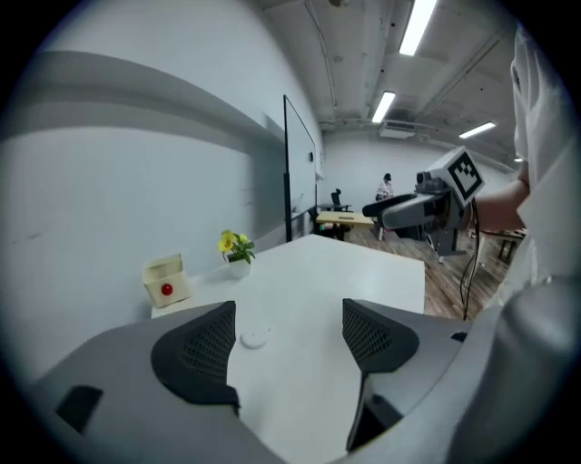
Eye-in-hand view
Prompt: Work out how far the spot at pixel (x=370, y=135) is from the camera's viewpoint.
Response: About 3.82 m.

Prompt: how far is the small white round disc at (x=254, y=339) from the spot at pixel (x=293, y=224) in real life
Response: About 1.93 m.

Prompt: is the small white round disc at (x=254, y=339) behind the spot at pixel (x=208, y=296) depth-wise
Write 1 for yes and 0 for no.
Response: 0

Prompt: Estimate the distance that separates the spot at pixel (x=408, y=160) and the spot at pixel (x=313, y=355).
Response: About 5.88 m.

